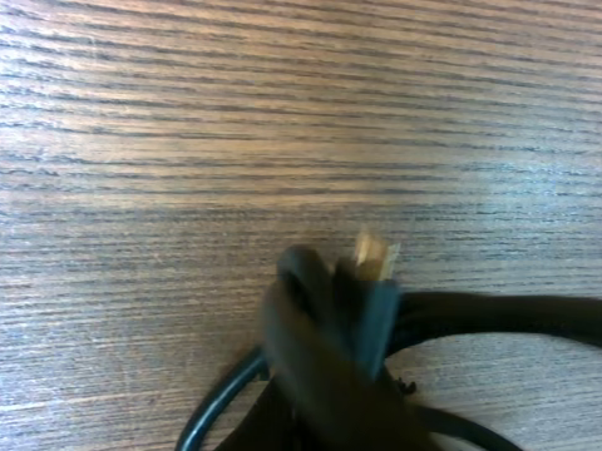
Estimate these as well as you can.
Q: I'm trying to tell which is farther from the camera, the spot at x=536, y=377 or the spot at x=97, y=306.
A) the spot at x=536, y=377 B) the spot at x=97, y=306
A: A)
Q: Camera-to-spot at x=105, y=239 range?
A) 9.1 centimeters B) 5.1 centimeters
A: A)
Q: depth from camera for the spot at x=6, y=62
A) 4.4 centimeters B) 8.0 centimeters
A: B)
Q: is the camera less than 5.4 centimeters away from the spot at x=240, y=160
A) No B) Yes
A: A)
Q: From the camera, how far is the spot at x=593, y=24?
A) 9.5 centimeters B) 19.3 centimeters C) 4.7 centimeters
A: A)
Q: Between the spot at x=240, y=160 and the spot at x=97, y=306, how far is it?
A) 2.9 centimeters B) 4.5 centimeters
A: B)
